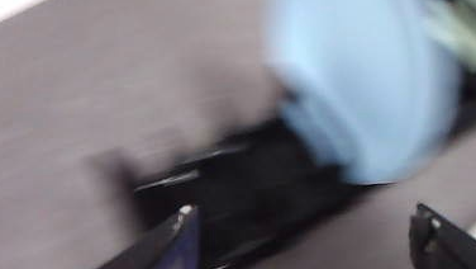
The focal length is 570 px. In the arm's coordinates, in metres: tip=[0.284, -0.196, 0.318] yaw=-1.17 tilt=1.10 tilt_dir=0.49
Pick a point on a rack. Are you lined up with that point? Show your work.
Rack: at (234, 185)
Going straight down, the gripper lands: below the image
Offset right in the image ≈ -0.112 m
Offset up in the image ≈ 0.213 m
Image right, in the arm's axes = (cos(yaw), sin(yaw)) = (cos(-1.17), sin(-1.17)) = (0.390, -0.921)
Image up, in the arm's axes = (-sin(yaw), cos(yaw)) = (0.921, 0.390)
Move = offset right × image right + offset up × image up = -0.112 × (0.390, -0.921) + 0.213 × (0.921, 0.390) = (0.152, 0.186) m
Goal = tip + move = (0.284, -0.196) + (0.152, 0.186) = (0.436, -0.010) m
Length of the move = √(0.152² + 0.186²) = 0.240 m
Lined up (within 0.02 m)? 0.240 ≥ 0.02, so no
